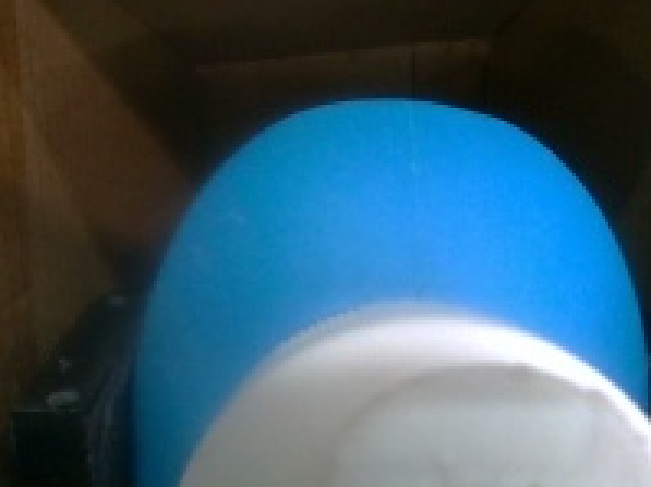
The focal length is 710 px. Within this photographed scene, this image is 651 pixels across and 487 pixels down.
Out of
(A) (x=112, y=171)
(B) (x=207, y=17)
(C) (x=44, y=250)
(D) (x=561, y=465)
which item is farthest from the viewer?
(B) (x=207, y=17)

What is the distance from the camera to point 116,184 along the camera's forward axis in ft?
0.397

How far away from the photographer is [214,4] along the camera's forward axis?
150 mm

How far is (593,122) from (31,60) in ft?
0.293

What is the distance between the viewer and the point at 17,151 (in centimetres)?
9.4

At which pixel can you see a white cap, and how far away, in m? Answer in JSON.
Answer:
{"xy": [413, 433], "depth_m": 0.055}

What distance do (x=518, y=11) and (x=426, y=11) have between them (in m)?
0.025

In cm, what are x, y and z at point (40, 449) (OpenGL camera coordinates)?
(-2.8, -2.0, -6.6)

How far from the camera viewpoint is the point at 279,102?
224mm

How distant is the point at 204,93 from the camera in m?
0.223

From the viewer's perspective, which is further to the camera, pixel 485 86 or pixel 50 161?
pixel 485 86

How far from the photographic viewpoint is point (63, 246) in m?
0.091

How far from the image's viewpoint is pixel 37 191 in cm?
9.2

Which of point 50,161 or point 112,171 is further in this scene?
point 112,171

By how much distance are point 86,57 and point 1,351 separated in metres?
0.049

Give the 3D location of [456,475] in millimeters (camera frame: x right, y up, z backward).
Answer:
(10, -18, -55)

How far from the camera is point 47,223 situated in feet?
0.284

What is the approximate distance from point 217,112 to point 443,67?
0.233 ft
